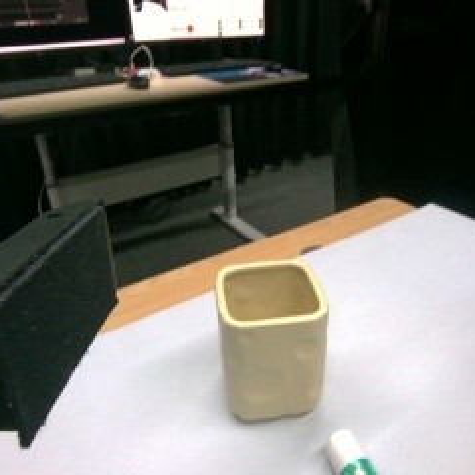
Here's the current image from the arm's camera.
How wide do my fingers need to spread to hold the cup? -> 79 millimeters
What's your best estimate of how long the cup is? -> 128 millimeters
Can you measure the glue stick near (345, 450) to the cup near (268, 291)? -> 142 millimeters
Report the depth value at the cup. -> 387 millimeters
